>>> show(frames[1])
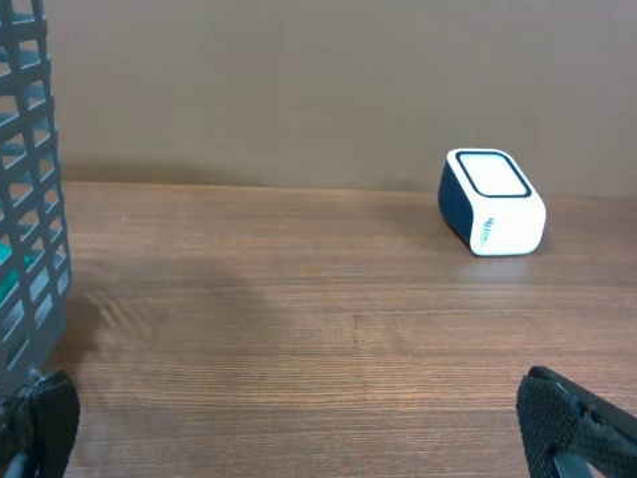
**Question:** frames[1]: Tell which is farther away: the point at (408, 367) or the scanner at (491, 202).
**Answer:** Of the point at (408, 367) and the scanner at (491, 202), the one farther from the camera is the scanner at (491, 202).

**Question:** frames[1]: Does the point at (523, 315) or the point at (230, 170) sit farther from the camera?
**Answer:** Checking the point at (523, 315) against the point at (230, 170), the farther from the camera turns out to be the point at (230, 170).

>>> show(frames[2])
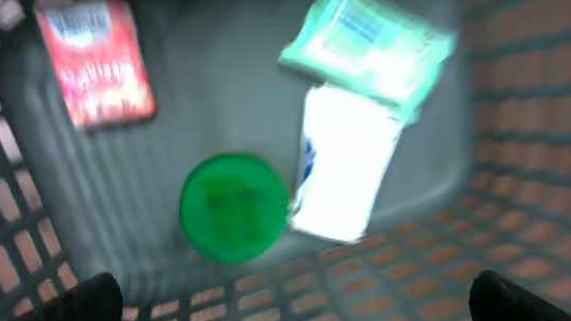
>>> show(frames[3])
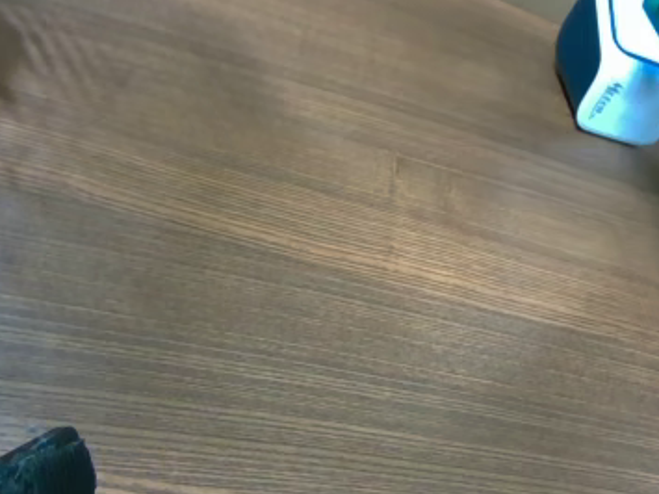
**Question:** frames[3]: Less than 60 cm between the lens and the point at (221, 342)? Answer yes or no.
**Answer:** yes

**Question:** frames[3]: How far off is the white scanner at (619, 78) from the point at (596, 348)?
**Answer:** Taking depth into account, the point at (596, 348) and the white scanner at (619, 78) are 22.6 cm apart.

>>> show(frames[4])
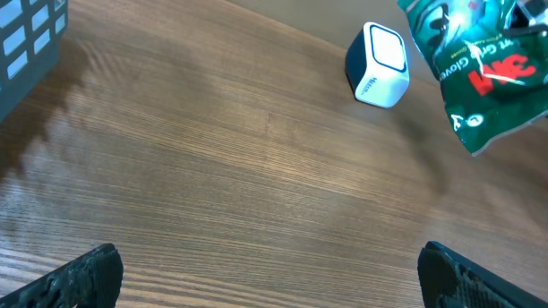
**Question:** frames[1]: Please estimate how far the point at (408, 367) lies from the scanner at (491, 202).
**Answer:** Straight-line distance, the point at (408, 367) to the scanner at (491, 202): 23.0 cm.

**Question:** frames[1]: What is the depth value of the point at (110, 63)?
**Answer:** The scene depth at the point at (110, 63) is 53.0 cm.

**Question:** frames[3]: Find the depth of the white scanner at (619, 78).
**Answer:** Looking through the camera, the white scanner at (619, 78) is about 43.8 cm away.

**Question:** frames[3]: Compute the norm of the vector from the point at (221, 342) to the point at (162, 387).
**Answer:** The straight-line distance between the point at (221, 342) and the point at (162, 387) is 3.2 cm.

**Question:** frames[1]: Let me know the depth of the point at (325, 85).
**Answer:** The point at (325, 85) is at a depth of 56.5 cm.

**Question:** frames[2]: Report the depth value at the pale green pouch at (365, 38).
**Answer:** The range from the camera to the pale green pouch at (365, 38) is 28.1 cm.

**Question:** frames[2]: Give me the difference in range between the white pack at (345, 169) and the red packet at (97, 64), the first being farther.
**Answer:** The white pack at (345, 169) sits deeper in the scene than the red packet at (97, 64), by 5.5 cm.

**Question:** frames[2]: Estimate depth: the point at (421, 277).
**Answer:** The point at (421, 277) sits 24.3 cm from the camera.

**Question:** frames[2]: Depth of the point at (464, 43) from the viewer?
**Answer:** The estimated depth of the point at (464, 43) from the camera is 29.9 cm.

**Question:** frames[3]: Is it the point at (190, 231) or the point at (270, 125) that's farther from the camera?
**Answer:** Comparing the point at (190, 231) with the point at (270, 125), the object at greater depth is the point at (270, 125).

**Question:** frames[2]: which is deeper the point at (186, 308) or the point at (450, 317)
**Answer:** Of the point at (186, 308) and the point at (450, 317), the one with the larger depth is the point at (186, 308).

